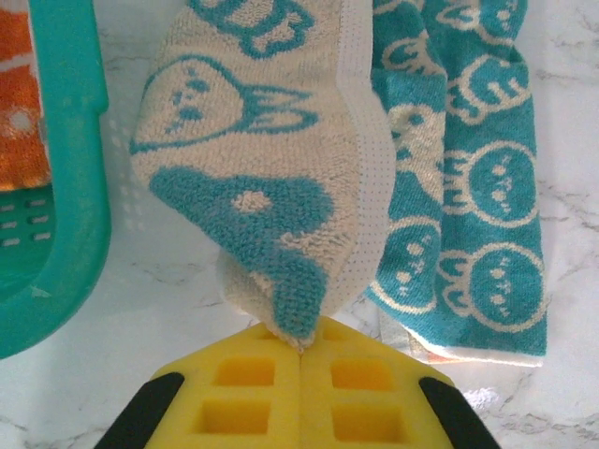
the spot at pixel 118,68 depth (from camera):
21 cm.
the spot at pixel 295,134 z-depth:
10 cm.
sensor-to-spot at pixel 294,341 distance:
8 cm.
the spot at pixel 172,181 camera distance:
9 cm.
